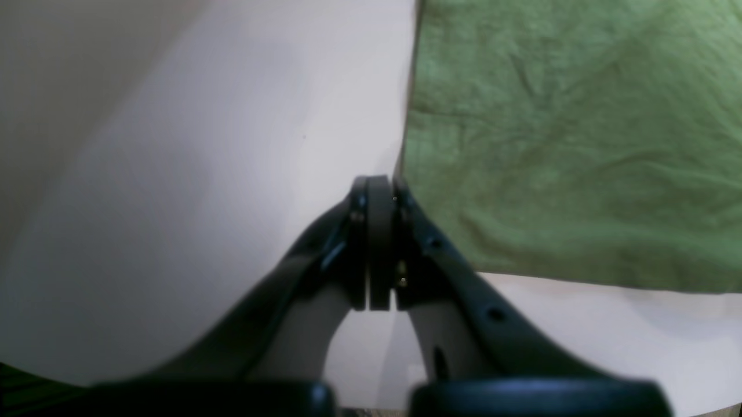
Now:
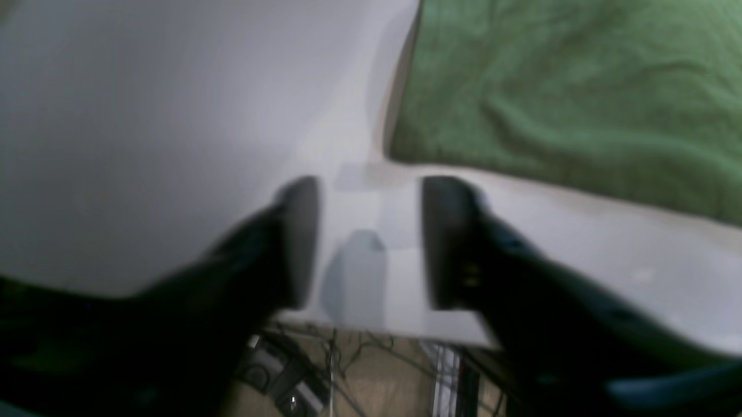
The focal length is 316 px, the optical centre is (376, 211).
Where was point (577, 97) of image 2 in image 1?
[539, 201]
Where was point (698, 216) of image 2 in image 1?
[660, 291]
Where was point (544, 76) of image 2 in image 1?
[509, 187]
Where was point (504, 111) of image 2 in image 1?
[478, 220]
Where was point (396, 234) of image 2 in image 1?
[398, 330]
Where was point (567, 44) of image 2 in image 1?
[528, 156]
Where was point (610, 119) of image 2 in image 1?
[569, 215]
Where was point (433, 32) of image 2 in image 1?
[415, 164]
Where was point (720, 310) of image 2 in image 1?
[687, 374]
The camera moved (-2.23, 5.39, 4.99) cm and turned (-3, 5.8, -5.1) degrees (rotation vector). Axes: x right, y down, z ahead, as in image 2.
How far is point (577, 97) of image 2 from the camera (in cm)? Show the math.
Same point in image 1: (539, 201)
Lens distortion: small
Corrected for the turn = (539, 201) rotated by (3, -5.8, 5.1) degrees = (502, 198)
Shift in y = 198 - 97 = 101 px
Pixels from centre = 198 - 211 = -13 px
Depth = (focal length · move down - pixels from centre · move ahead) / shift = (316 · 5.39 - (-13) · 4.99) / 101 = (1703.24 - (-64.87)) / 101 = 1768.11 / 101 = 17.5 cm
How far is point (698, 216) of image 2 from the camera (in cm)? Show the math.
Same point in image 1: (660, 291)
Lens distortion: small
Corrected for the turn = (660, 291) rotated by (3, -5.8, 5.1) degrees = (597, 289)
Shift in x = 597 - 698 = -101 px
Pixels from centre = 597 - 376 = 221 px
Depth = (focal length · move right - pixels from centre · move ahead) / shift = (316 · (-2.23) - 221 · 4.99) / (-101) = (-704.68 - 1102.79) / (-101) = -1807.47 / (-101) = 17.9 cm
